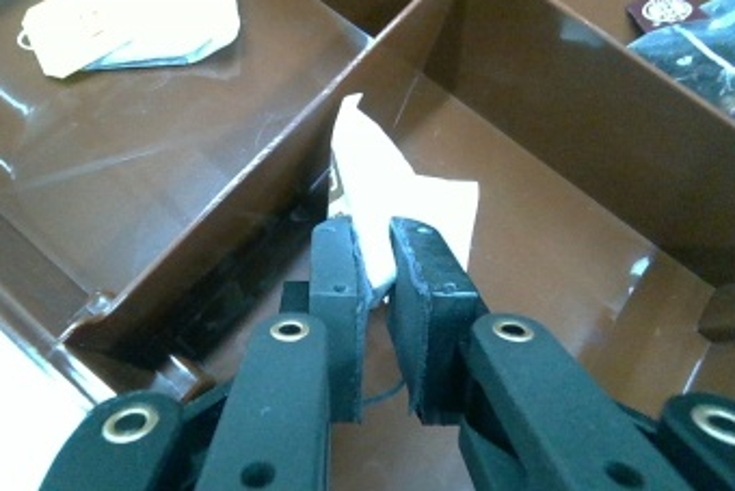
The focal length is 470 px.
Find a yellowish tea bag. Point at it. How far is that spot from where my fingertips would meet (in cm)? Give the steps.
Where the fingertips would meet: pixel (373, 258), depth: about 11.2 cm
Yellowish tea bag: pixel (132, 22), depth: about 14.4 cm
Forward = object depth - fingertip depth = 14.4 - 11.2 = 3.2 cm
Right of the fingertips: about -7.1 cm
Down from the fingertips: about -7.1 cm
Total distance = sqrt(forward^2 + right^2 + down^2) = sqrt(3.2^2 + (-7.1)^2 + (-7.1)^2) = 10.5 cm
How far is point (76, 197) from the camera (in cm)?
13.3
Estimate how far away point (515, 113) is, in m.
0.142
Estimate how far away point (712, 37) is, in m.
0.147
